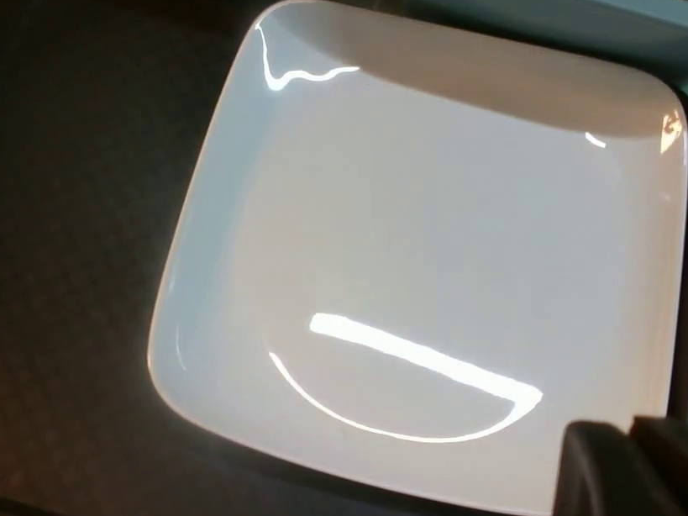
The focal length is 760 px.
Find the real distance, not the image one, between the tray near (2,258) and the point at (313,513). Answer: 196 mm
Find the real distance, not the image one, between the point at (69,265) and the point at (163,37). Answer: 138 mm
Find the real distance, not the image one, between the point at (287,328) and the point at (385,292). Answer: 52 mm
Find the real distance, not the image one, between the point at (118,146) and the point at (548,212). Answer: 227 mm
